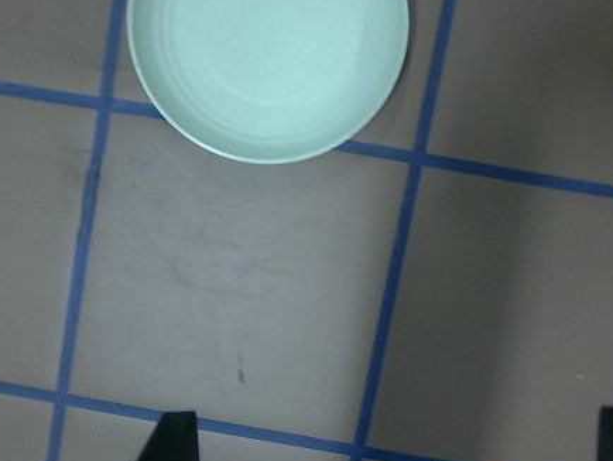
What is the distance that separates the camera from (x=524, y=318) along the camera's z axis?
0.506 metres

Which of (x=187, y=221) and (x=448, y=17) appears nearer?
(x=448, y=17)

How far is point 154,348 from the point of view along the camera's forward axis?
1.750 feet

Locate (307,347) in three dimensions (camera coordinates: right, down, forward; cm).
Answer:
(0.1, 9.2, 52.4)

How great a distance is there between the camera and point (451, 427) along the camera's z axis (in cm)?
52.6

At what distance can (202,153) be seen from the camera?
1.652 feet

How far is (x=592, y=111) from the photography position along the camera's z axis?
475 millimetres

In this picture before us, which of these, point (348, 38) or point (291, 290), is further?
point (291, 290)

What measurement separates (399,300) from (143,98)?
25.1cm

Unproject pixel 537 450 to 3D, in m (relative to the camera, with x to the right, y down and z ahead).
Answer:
(0.184, 0.175, 0.523)

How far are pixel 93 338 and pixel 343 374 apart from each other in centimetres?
20.0

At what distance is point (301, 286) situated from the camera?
51.6cm

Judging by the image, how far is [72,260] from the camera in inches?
20.72

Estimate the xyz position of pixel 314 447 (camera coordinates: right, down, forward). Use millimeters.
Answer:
(7, 173, 537)

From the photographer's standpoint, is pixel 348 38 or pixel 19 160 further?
pixel 19 160

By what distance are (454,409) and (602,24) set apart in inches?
12.46

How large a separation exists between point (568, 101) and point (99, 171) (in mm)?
362

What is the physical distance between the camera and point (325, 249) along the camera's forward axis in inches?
20.05

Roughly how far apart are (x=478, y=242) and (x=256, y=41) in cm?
22.7

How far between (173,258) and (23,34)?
204 millimetres

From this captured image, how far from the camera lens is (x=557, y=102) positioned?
47.6 centimetres
